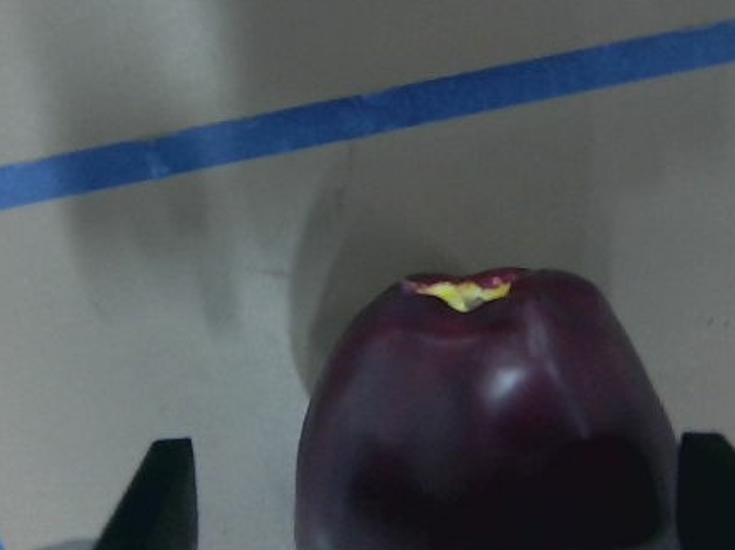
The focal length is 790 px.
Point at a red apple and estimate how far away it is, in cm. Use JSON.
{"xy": [489, 438], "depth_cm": 14.8}
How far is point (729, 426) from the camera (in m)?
0.21
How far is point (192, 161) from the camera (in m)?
0.18
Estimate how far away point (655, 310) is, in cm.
20.1
